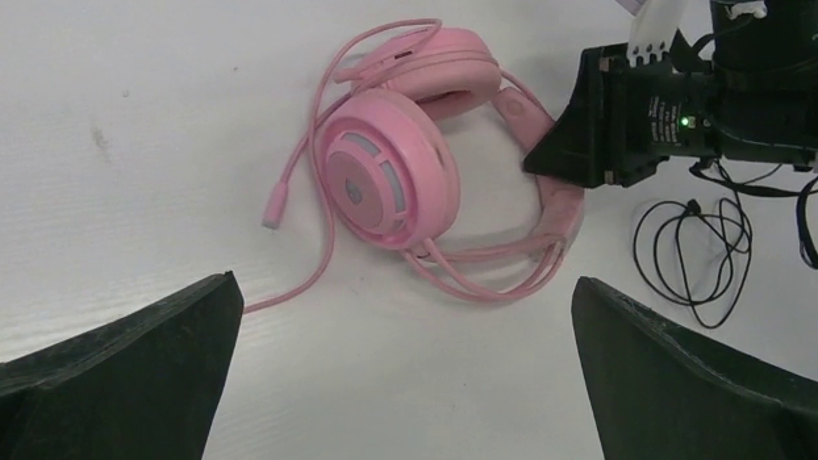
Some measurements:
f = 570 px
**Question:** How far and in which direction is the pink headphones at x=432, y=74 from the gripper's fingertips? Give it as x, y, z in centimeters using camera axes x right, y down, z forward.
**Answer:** (0.9, -11.0, 21.2)

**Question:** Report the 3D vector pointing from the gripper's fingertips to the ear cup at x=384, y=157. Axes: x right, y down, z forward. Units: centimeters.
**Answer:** (-1.9, -5.4, 18.3)

